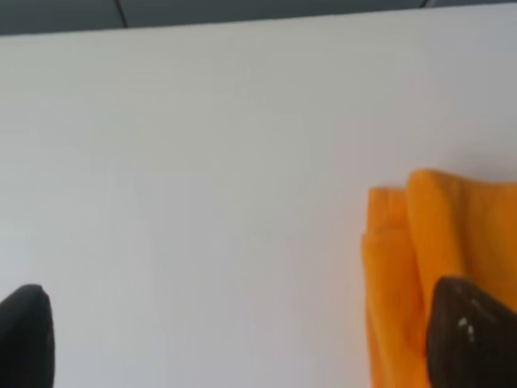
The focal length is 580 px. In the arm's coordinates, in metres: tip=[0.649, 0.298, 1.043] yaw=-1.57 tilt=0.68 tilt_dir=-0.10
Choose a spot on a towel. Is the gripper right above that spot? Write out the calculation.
Towel: pixel (442, 245)
Where the gripper would land: (190, 316)
Gap right in the picture ≈ 0.165 m
Gap up in the picture ≈ 0.044 m
Picture right, in the arm's axes = (cos(yaw), sin(yaw)) = (cos(-1.57), sin(-1.57)) = (0.001, -1.000)
Picture up, in the arm's axes = (-sin(yaw), cos(yaw)) = (1.000, 0.001)
Move = gap right · picture right + gap up · picture up = 0.165 · (0.001, -1.000) + 0.044 · (1.000, 0.001) = (0.044, -0.165) m
New position = tip + move = (0.649, 0.298) + (0.044, -0.165) = (0.693, 0.133) m
Length of the move = √(0.044² + (-0.165)²) = 0.171 m
Lined up (within 0.02 m)? 0.171 ≥ 0.02, so no
